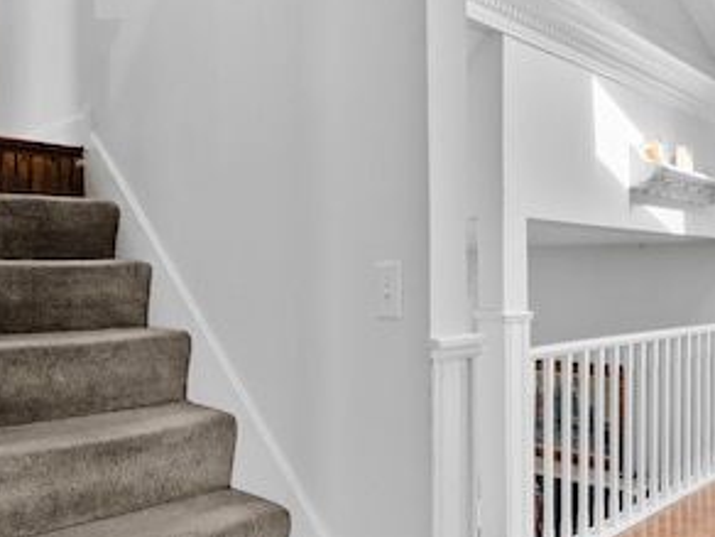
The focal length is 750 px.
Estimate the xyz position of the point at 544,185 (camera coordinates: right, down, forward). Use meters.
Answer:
(0.77, -0.34, 2.96)

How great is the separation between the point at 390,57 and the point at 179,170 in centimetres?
95

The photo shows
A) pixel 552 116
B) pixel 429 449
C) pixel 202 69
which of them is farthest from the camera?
pixel 552 116

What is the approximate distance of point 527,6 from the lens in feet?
9.30

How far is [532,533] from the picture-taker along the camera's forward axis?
2.88 m

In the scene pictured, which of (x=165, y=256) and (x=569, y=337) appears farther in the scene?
(x=569, y=337)

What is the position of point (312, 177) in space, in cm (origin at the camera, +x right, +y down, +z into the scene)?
(-10, -22, 185)

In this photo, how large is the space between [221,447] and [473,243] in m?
1.21

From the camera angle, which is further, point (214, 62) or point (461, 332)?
point (214, 62)

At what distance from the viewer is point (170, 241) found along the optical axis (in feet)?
7.87

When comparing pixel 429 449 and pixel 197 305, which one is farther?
pixel 197 305

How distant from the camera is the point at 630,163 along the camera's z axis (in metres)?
3.43

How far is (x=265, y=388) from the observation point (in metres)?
1.99

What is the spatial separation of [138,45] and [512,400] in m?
1.81

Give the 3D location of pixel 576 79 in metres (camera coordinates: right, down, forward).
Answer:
(0.95, -0.82, 3.13)

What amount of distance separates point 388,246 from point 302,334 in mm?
367

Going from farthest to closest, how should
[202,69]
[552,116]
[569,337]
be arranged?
[569,337] → [552,116] → [202,69]

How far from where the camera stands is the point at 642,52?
336cm

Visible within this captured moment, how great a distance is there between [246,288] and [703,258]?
360 centimetres

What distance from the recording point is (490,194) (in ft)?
9.26

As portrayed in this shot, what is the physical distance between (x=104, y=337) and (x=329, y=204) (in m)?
0.77

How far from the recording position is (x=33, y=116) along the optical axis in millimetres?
3341

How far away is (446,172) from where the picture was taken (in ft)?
5.14
